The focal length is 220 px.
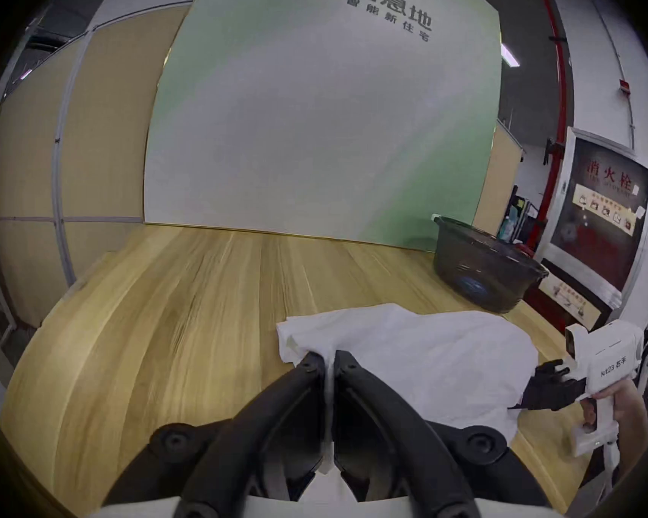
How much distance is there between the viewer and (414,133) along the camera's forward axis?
542 millimetres

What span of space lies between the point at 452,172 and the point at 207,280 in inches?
31.08

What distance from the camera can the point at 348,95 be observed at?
1.501 feet

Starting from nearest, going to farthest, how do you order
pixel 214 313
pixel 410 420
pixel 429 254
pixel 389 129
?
pixel 410 420 < pixel 214 313 < pixel 389 129 < pixel 429 254

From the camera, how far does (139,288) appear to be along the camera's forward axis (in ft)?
0.844

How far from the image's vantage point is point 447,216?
0.703 m

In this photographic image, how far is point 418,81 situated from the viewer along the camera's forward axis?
46.8 centimetres

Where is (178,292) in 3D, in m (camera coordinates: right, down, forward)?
(-0.222, 0.051, 0.280)

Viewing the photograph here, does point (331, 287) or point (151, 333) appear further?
point (331, 287)

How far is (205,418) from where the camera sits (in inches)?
5.52

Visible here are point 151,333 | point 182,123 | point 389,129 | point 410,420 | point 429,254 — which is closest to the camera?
point 410,420

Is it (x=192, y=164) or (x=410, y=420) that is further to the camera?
(x=192, y=164)

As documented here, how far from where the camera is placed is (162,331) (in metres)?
0.210

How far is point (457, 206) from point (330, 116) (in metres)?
0.558

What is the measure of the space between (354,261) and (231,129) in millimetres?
444

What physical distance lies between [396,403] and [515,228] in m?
2.212

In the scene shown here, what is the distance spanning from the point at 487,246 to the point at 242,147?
1.979 ft

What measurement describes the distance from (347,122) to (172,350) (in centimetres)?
59.8

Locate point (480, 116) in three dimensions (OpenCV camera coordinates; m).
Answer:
(0.589, -0.543, 0.555)

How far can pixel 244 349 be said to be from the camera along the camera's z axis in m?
0.228

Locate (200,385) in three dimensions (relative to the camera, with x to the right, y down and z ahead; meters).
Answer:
(-0.124, 0.126, 0.170)

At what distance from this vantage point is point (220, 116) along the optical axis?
405mm

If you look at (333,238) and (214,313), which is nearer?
(214,313)
